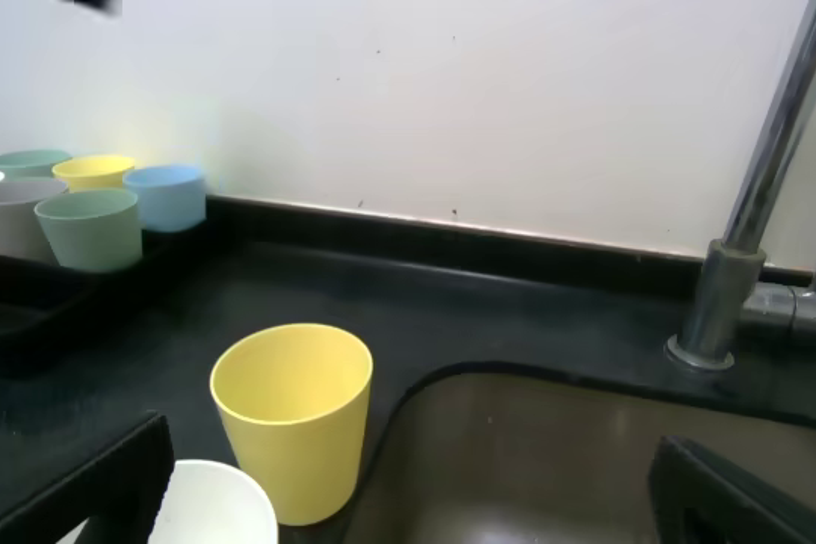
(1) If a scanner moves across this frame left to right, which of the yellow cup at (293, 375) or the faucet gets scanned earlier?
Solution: the yellow cup
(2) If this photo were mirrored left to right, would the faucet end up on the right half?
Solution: no
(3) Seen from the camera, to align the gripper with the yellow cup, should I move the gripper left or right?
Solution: left
